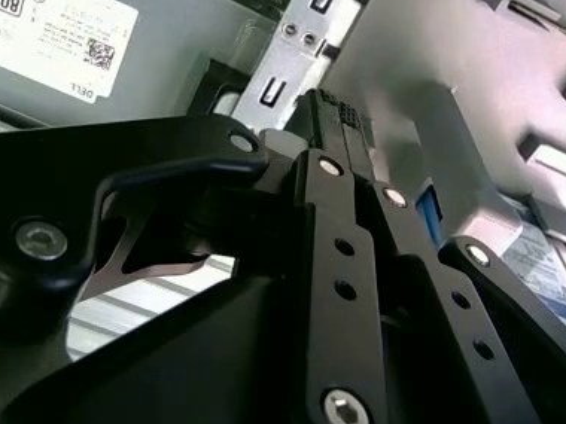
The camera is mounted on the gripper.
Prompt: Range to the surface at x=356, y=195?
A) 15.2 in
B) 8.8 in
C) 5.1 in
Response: C)

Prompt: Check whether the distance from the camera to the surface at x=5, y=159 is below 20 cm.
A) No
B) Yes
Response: B)

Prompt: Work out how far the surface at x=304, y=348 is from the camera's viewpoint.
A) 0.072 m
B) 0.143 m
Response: A)

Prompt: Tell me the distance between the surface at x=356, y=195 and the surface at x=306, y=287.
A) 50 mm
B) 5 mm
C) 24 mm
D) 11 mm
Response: A)

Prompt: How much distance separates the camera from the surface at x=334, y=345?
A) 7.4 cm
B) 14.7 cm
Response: A)

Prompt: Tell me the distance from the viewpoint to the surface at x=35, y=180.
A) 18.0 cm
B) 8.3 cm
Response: B)

